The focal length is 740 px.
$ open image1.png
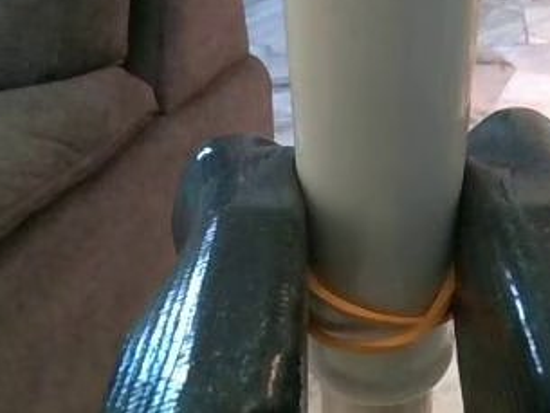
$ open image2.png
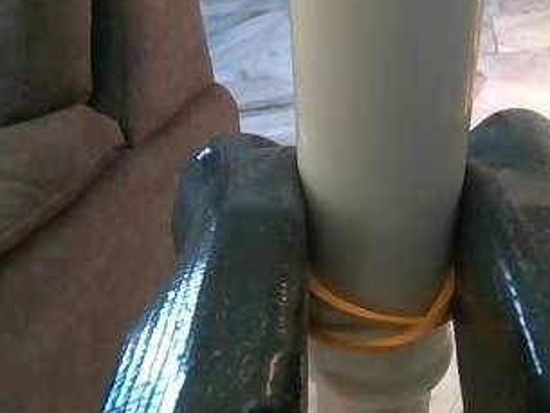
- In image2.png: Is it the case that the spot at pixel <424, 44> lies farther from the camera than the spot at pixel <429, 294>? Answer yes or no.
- no
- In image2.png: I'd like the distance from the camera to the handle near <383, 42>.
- 7.0 centimeters or so.
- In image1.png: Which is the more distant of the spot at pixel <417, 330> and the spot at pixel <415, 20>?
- The spot at pixel <417, 330> is more distant.
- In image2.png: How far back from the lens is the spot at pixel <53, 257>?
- 81.2 centimeters from the camera.
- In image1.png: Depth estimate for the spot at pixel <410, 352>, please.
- Its depth is about 9.5 centimeters.
